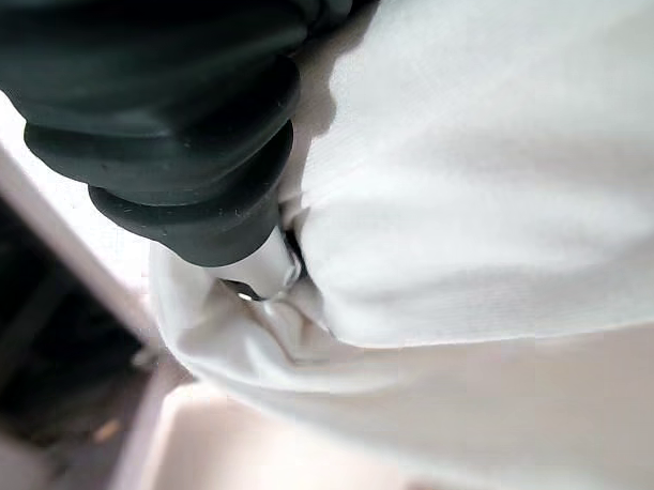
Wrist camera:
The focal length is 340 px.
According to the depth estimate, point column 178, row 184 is 6.4 cm from the camera.
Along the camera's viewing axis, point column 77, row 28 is 4.0 cm out.
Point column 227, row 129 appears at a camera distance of 6.1 cm.
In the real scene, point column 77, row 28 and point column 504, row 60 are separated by 7.3 cm, point to point.
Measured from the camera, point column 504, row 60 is 7.2 cm away.
